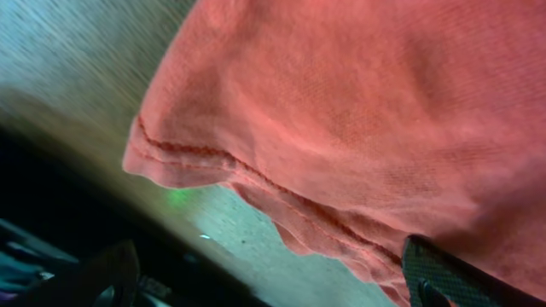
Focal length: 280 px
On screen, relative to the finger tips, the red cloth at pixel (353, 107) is higher.
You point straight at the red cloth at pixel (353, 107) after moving 18 millimetres right and 55 millimetres up.
